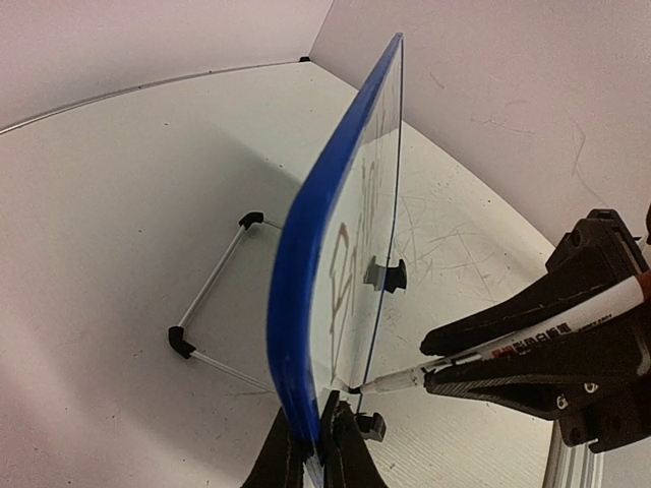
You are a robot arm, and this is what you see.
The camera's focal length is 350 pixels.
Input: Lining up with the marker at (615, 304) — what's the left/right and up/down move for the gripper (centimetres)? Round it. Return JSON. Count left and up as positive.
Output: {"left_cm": -10, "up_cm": 3}
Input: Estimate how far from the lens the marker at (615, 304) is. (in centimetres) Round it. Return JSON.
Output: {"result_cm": 9}
